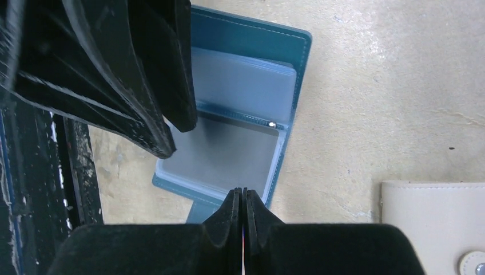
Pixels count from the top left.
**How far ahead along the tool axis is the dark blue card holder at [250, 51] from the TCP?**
Approx. 58mm

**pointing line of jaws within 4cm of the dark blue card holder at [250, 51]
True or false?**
False

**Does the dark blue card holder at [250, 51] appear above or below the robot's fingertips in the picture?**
Above

